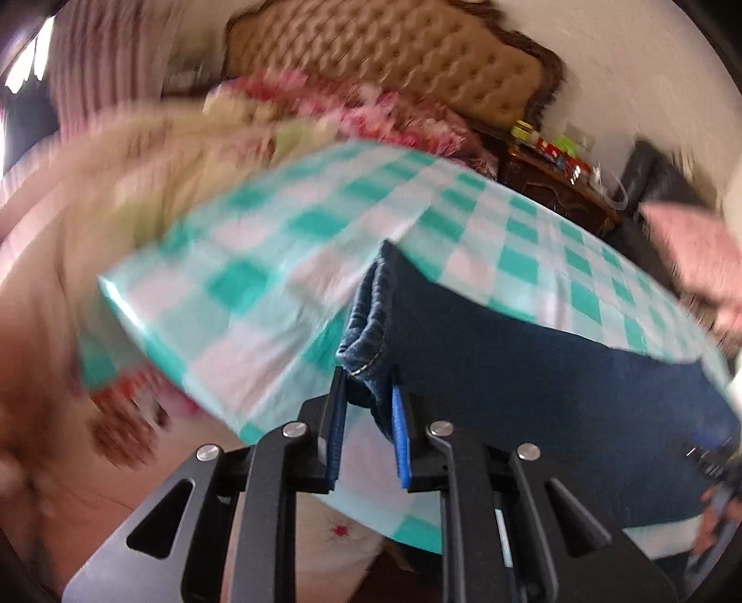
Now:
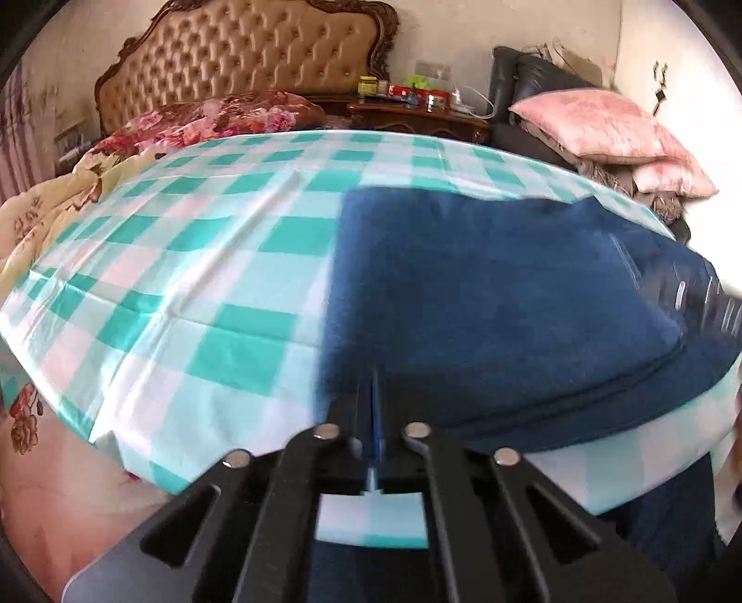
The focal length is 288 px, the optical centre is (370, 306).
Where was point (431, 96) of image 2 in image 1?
[578, 168]
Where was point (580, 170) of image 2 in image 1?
[681, 300]
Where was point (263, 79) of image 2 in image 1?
[420, 82]
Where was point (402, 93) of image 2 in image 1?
[553, 153]
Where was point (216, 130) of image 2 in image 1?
[395, 131]
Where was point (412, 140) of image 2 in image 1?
[601, 251]
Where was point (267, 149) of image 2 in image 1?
[497, 209]
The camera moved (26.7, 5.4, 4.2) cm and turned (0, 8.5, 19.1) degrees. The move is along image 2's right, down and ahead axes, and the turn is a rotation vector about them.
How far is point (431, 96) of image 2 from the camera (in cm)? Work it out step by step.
Match in image 1: (578, 168)
Lens distortion: too large to triangulate
Depth ≈ 98.2 cm
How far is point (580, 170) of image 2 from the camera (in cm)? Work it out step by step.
Match in image 1: (681, 300)
Lens distortion: too large to triangulate
Depth ≈ 62.0 cm
